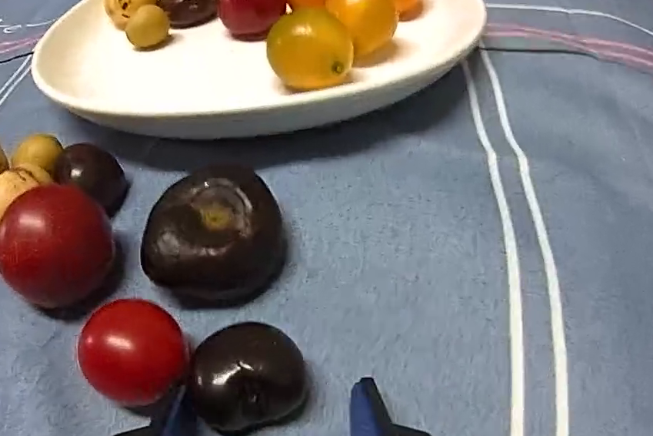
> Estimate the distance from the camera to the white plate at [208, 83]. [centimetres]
22.4 cm
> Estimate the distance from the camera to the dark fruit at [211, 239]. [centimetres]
14.1 cm
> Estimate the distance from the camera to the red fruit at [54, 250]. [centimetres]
13.4 cm
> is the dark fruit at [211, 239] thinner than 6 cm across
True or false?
true
